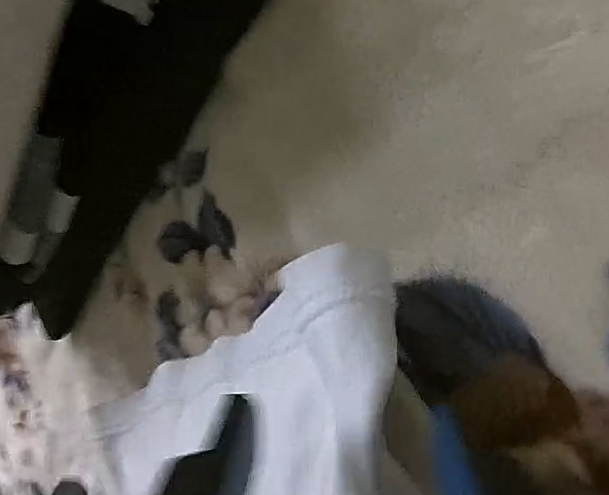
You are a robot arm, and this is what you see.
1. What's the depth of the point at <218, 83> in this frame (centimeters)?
21.5 centimeters or so.
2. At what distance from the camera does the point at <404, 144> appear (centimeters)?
16.3 centimeters or so.
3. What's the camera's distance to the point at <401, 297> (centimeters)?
I'd say 16.9 centimeters.
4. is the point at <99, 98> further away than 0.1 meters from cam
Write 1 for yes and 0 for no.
1
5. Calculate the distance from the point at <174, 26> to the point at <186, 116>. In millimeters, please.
roughly 43 millimeters
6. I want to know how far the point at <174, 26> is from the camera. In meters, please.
It's 0.191 meters away.
